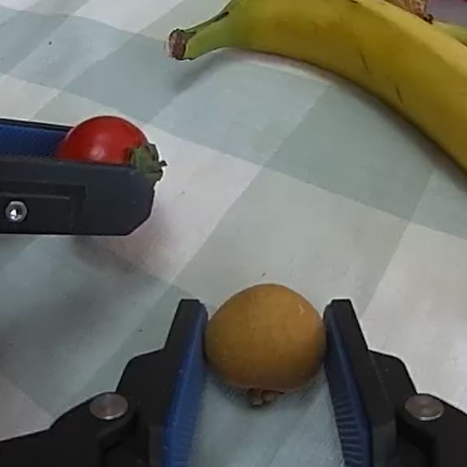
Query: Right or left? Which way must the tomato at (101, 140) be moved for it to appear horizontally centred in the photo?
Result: right
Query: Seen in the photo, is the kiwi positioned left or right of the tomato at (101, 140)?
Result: right
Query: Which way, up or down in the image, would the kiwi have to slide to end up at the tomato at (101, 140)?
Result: up
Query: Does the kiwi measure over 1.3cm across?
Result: yes
